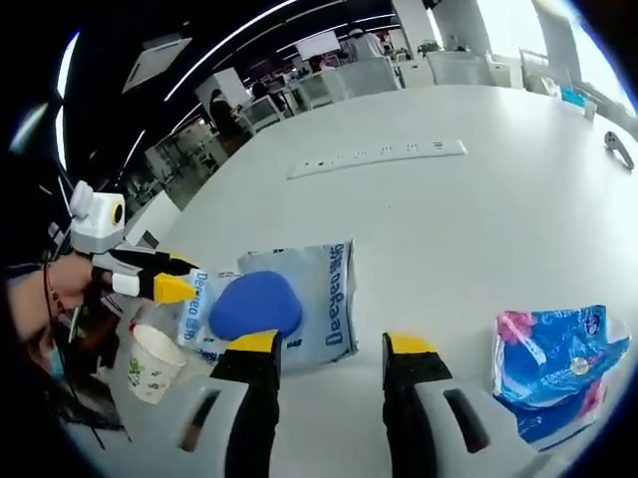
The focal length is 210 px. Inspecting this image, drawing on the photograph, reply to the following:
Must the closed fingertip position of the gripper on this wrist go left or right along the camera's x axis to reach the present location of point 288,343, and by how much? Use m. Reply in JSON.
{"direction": "left", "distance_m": 0.044}

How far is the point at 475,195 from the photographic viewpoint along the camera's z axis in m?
0.185

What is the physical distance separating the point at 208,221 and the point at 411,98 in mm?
649

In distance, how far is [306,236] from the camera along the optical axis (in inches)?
9.48

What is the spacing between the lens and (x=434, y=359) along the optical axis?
0.223 feet

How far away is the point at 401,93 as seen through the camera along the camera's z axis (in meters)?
0.564

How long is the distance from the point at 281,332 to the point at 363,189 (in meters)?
0.193

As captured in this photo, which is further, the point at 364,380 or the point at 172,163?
the point at 172,163

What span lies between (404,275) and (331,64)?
2769 mm

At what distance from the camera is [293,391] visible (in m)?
0.130

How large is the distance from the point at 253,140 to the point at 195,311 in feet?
2.614

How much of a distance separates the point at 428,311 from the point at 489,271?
0.064 m

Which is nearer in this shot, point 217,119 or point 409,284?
point 409,284

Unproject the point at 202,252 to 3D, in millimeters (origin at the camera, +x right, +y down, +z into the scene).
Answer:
(-217, 16, 318)

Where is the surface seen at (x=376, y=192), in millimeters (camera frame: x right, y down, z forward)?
(59, -61, 246)

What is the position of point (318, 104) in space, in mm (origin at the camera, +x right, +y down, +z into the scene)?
(-108, -1578, 2005)

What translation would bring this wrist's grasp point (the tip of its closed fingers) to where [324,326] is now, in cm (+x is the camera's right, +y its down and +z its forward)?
(-1.4, 0.8, 2.2)

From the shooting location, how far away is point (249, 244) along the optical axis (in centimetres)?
27.5

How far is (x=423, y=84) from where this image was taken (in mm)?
1888

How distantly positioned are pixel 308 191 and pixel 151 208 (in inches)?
74.22

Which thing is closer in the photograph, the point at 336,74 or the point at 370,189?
the point at 370,189

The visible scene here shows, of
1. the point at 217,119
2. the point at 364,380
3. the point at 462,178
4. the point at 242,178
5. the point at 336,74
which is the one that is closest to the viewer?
the point at 364,380

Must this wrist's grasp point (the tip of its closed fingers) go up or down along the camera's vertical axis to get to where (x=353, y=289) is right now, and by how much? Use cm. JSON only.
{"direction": "up", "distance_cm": 2.2}

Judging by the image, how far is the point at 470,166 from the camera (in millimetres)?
216

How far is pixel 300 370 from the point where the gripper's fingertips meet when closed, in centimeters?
5.6

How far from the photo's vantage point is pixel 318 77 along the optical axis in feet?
5.579

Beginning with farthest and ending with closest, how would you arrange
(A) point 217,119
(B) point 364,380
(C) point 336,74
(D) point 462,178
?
1. (A) point 217,119
2. (C) point 336,74
3. (D) point 462,178
4. (B) point 364,380
